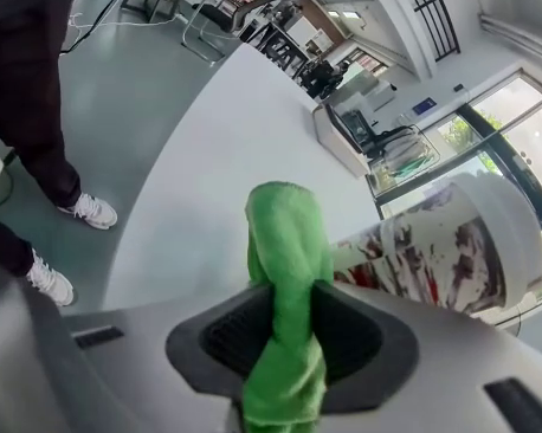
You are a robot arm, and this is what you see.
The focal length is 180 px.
So how much further back is point [200, 56] than point [175, 309], then? Tell me briefly.
Depth-wise, point [200, 56] exceeds point [175, 309] by 1.29m.

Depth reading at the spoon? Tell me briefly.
I can't find the spoon in this picture.

Which of the green cloth or point [368, 34] is the shorter distance from the camera? Use a full sentence.
Between the green cloth and point [368, 34], the lens is nearest to the green cloth.

From this vantage point, how far off is point [415, 112]? Tell me briefly.
The depth of point [415, 112] is 2.46m.

